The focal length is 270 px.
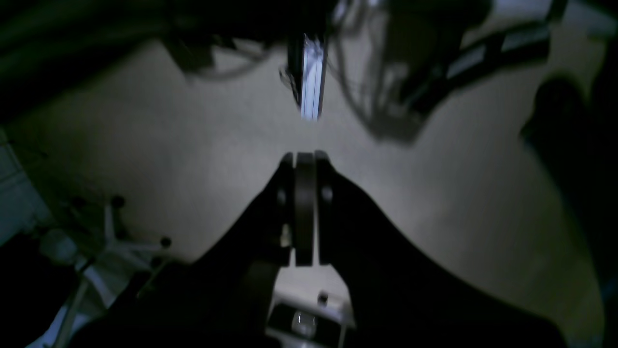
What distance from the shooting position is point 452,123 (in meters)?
0.19

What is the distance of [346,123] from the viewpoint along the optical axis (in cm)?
21.1

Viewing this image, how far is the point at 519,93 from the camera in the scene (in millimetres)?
172
